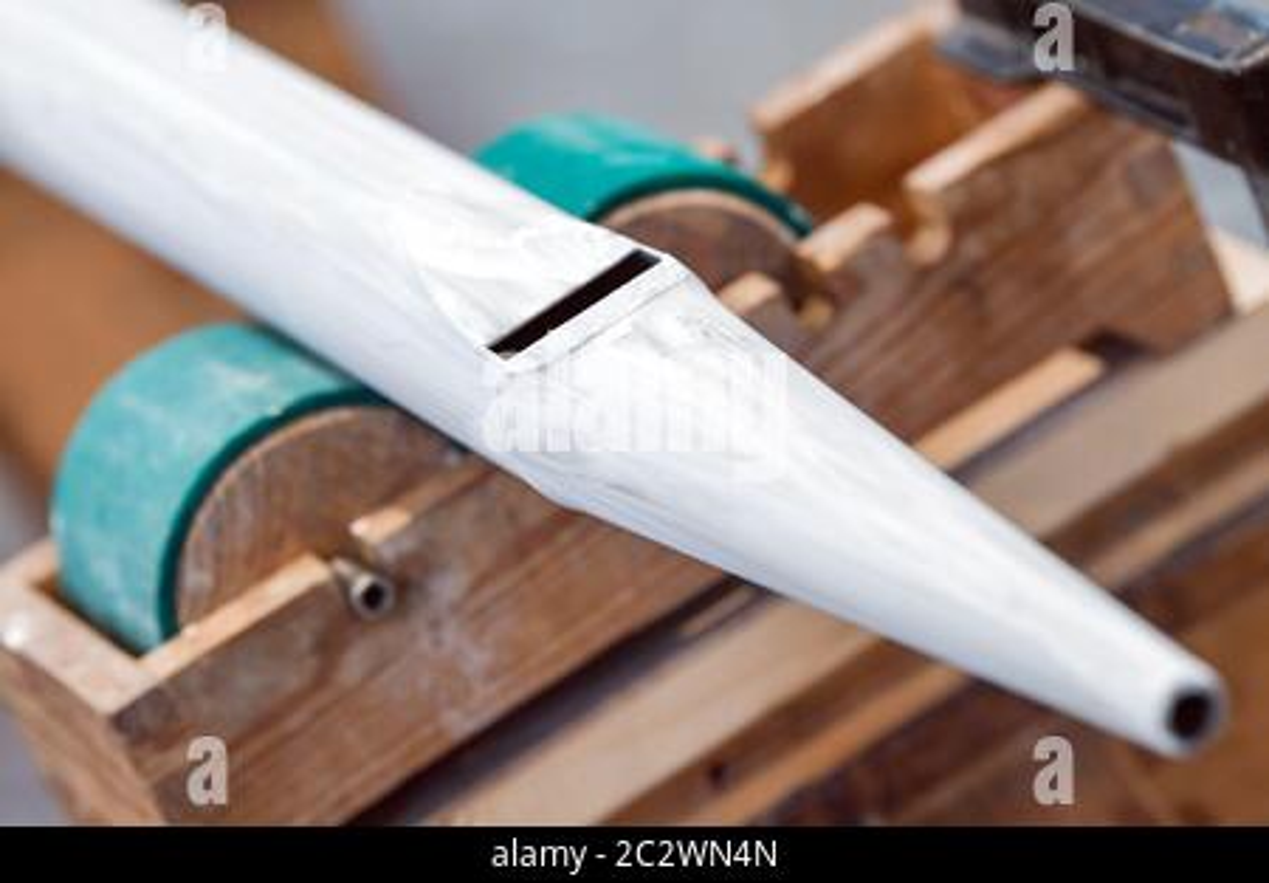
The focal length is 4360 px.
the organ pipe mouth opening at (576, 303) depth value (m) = 1.08
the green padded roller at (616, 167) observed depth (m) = 1.23
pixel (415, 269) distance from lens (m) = 1.13
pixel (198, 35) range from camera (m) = 1.26
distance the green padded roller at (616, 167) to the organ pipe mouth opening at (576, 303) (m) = 0.16
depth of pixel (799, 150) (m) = 1.36
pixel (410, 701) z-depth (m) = 1.21
